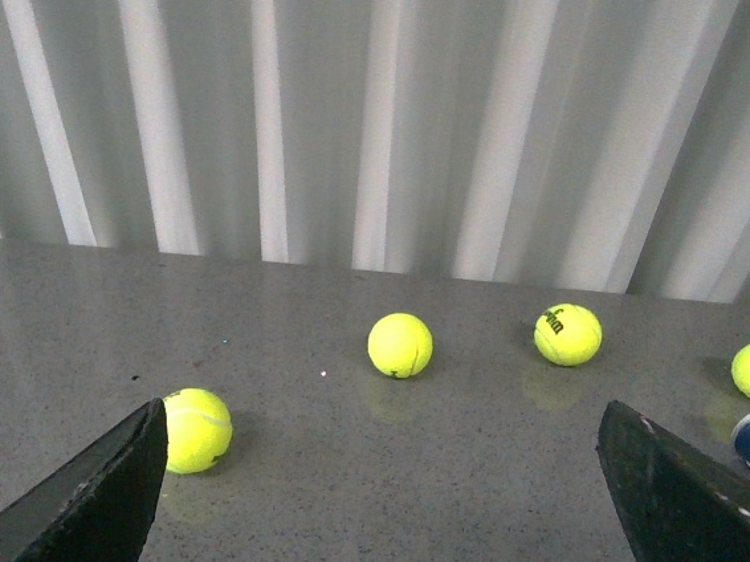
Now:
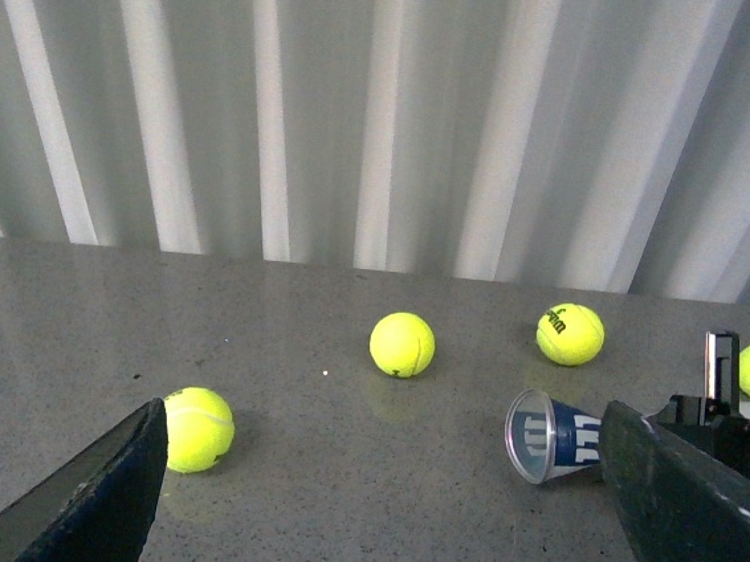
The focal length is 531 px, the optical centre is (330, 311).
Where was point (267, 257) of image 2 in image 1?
[265, 258]
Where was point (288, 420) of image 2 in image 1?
[286, 421]
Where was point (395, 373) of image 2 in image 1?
[393, 373]
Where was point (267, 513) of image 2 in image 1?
[264, 514]
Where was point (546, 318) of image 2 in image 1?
[544, 319]
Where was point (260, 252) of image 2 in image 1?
[258, 253]
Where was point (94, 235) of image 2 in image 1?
[93, 236]
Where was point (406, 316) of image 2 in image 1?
[404, 316]
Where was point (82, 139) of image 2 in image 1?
[81, 141]
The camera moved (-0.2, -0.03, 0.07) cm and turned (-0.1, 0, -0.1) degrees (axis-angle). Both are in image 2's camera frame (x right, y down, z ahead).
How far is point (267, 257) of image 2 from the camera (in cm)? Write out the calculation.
Match in image 1: (265, 258)
Lens distortion: small
Without the rotation = (265, 258) rotated by (0.1, 0, 0.1) degrees = (265, 257)
Disparity in x = 265 - 267 = -2 px, too small to triangulate
Estimated depth ~ 78.2 cm
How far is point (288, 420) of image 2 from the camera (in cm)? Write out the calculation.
Match in image 1: (286, 421)
Lens distortion: small
Without the rotation = (286, 421) rotated by (0.1, 0, 0.1) degrees = (286, 420)
Disparity in x = 286 - 288 = -2 px, too small to triangulate
Estimated depth ~ 48.9 cm
